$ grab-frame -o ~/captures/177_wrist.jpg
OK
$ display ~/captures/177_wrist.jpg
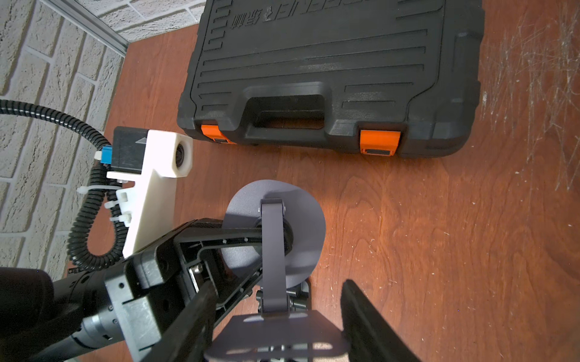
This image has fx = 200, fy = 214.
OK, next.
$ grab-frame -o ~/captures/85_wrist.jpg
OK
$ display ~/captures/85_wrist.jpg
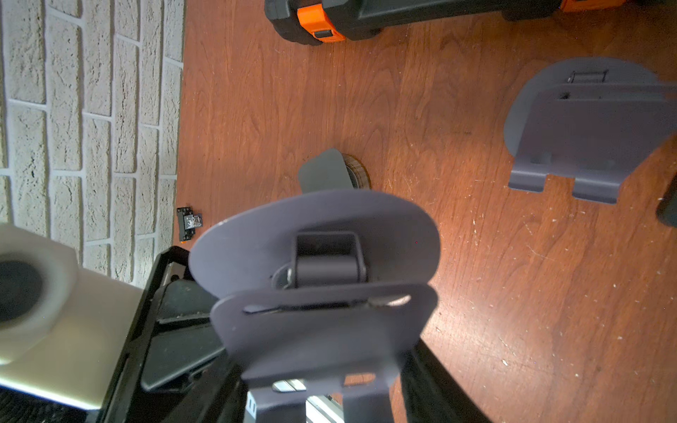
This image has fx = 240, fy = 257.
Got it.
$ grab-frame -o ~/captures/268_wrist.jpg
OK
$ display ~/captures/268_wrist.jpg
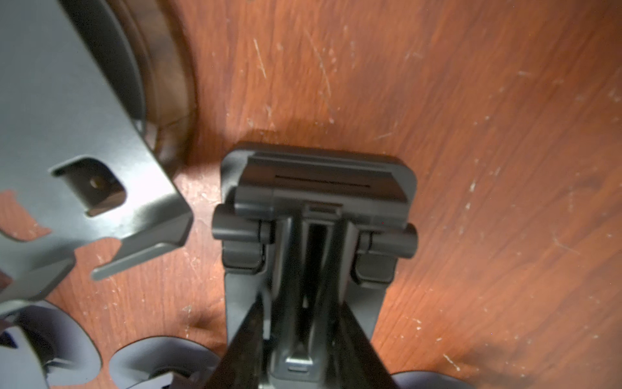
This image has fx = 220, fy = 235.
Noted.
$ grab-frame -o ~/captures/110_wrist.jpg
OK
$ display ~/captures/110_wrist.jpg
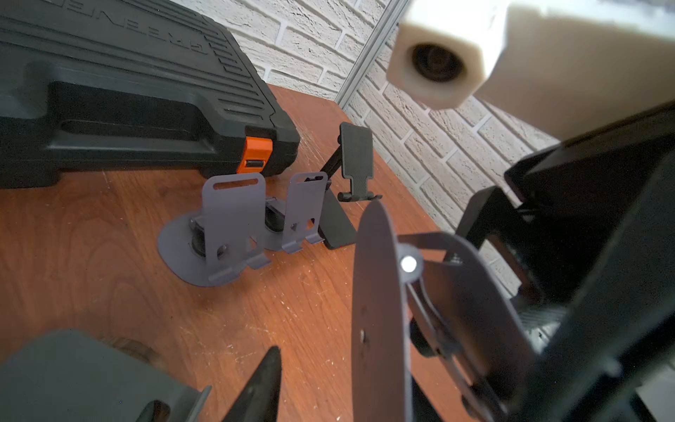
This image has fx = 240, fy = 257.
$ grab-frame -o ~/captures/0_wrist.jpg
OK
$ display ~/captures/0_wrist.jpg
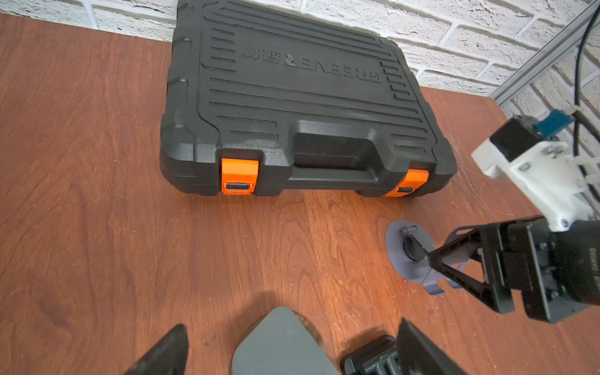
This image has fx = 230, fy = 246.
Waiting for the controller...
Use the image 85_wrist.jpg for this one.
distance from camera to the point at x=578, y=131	5.5 inches
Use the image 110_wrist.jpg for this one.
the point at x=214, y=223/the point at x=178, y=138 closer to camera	the point at x=214, y=223
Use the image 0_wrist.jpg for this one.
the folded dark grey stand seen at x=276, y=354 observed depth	7.7 inches
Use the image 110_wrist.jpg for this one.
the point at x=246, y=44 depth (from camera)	19.5 inches
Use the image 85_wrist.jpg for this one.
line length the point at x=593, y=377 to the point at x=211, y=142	22.7 inches
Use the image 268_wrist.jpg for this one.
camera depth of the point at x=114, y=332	4.9 inches
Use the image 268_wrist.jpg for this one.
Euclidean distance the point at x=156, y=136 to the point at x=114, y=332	4.8 inches
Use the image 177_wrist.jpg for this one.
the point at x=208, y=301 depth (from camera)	3.3 inches
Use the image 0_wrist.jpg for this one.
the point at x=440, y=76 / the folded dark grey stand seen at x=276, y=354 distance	25.6 inches
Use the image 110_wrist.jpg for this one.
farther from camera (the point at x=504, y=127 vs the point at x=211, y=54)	the point at x=504, y=127
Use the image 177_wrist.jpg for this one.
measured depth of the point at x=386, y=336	2.5 inches
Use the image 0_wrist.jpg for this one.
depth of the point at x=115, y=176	10.0 inches
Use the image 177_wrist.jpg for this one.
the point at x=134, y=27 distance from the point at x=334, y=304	27.6 inches
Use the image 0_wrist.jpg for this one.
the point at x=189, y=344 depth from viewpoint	3.4 inches
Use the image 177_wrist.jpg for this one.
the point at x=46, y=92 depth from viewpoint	19.4 inches
